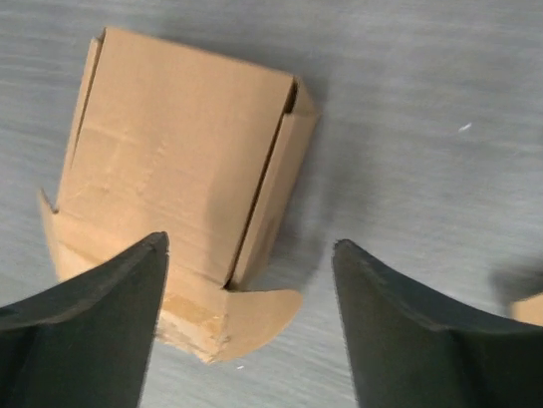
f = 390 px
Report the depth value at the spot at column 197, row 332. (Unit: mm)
Approx. 202 millimeters
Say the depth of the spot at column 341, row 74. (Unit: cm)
Approx. 21.9 centimeters
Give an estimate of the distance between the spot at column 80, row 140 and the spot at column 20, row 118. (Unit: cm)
Approx. 13.3 centimeters
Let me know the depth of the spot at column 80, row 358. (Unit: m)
Approx. 0.075 meters
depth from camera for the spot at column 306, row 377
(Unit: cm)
Approx. 25.5 centimeters
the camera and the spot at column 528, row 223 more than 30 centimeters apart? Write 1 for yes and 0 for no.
0
